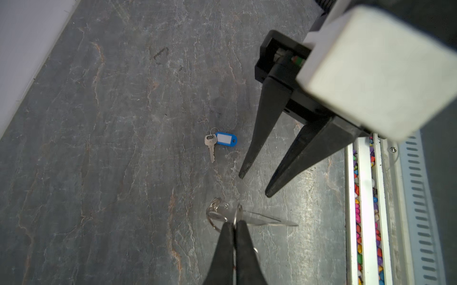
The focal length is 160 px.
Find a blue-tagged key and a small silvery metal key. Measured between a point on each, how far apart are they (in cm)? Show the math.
Blue-tagged key: at (227, 140), depth ~ 30.6 cm
Small silvery metal key: at (210, 139), depth ~ 31.5 cm
Gap across the image ~ 3.4 cm
Depth gap = 31.5 - 30.6 = 0.9 cm
Straight-line distance = sqrt(gap across the image**2 + depth gap**2) = sqrt(3.4**2 + 0.9**2) = 3.5 cm
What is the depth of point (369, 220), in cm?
26.6
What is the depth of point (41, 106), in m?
0.362
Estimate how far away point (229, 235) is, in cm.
8.0
